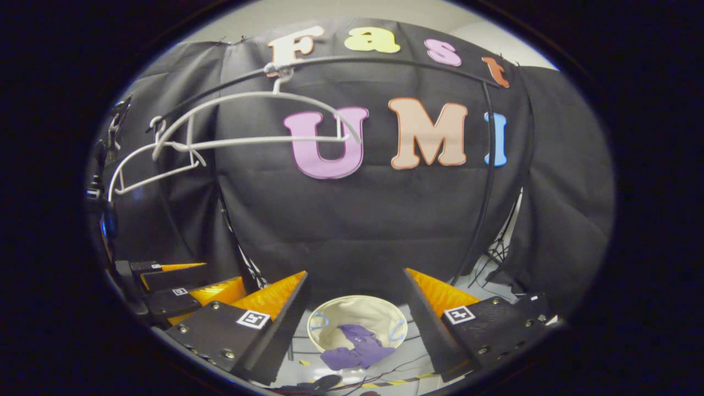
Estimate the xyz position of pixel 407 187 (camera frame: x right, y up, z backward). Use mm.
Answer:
(211, 71, -668)

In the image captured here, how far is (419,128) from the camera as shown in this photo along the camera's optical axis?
56.1 cm

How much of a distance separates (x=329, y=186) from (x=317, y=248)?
12.86 inches

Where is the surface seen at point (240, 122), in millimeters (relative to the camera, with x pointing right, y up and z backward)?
(-437, 352, -503)

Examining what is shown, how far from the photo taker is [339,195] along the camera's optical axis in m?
0.673

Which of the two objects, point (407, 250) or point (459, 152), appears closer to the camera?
point (459, 152)

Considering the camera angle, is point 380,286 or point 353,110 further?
point 380,286

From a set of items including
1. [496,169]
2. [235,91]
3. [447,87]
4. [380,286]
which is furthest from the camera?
[380,286]

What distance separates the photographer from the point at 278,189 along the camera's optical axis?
2.134 feet

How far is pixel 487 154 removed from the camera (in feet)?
2.005

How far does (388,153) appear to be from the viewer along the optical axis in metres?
0.616

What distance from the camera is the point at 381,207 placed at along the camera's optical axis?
27.38 inches

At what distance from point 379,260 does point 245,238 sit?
623 mm

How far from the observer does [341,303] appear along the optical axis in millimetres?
592

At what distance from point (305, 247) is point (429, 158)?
67.6 centimetres

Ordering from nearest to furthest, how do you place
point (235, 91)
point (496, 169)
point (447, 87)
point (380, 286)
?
point (235, 91), point (447, 87), point (496, 169), point (380, 286)

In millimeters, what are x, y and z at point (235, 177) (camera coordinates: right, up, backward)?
(-459, 114, -567)

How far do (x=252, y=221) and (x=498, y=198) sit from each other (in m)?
1.199

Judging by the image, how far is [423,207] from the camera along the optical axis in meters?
0.701

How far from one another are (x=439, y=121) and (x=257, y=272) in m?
1.116

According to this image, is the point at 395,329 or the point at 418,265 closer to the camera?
the point at 395,329

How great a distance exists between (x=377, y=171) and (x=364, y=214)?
0.647 ft

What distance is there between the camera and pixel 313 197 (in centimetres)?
67.0
